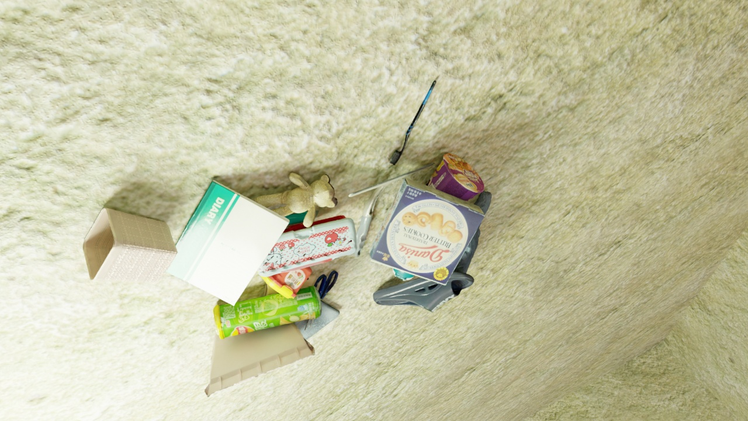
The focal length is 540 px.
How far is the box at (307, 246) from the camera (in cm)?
102.7
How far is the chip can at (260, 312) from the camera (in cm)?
113.5
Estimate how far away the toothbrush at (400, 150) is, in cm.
103.4
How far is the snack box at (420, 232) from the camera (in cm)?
110.4
